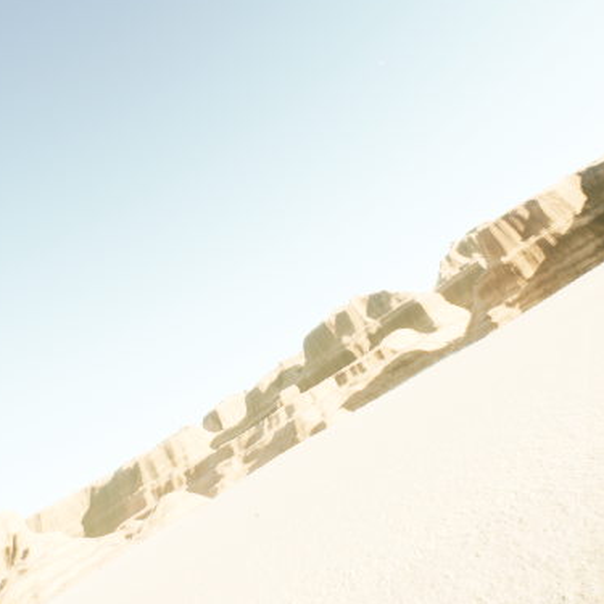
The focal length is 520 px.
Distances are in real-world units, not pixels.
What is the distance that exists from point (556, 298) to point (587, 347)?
52.1 m

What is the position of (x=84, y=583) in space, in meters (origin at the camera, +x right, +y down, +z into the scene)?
(-31.12, 39.37, 75.03)

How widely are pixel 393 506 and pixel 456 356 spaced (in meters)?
66.2

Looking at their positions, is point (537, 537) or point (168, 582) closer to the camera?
point (537, 537)

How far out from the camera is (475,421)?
68.1 feet

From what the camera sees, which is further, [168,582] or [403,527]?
[168,582]

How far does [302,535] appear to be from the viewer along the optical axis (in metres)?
19.1

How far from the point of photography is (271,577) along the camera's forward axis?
1577cm

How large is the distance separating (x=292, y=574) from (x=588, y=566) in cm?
957

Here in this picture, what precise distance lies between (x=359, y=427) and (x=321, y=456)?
851cm

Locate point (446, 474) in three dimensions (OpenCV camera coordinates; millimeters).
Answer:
(3949, 4713, 15432)

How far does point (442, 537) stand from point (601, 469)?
10.5 feet

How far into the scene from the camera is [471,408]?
24.5 meters

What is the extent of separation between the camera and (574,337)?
2717 cm

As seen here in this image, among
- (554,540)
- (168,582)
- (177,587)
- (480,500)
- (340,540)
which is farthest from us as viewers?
(168,582)

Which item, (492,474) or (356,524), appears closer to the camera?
(492,474)

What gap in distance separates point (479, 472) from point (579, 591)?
7.28 m

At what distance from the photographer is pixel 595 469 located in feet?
31.8

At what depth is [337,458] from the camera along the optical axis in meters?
38.6

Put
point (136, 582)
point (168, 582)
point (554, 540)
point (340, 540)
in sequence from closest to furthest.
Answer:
1. point (554, 540)
2. point (340, 540)
3. point (168, 582)
4. point (136, 582)

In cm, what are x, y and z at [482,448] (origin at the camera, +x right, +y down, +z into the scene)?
(510, 412, 1593)

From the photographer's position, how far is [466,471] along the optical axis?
14.6 meters

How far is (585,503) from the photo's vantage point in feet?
28.4
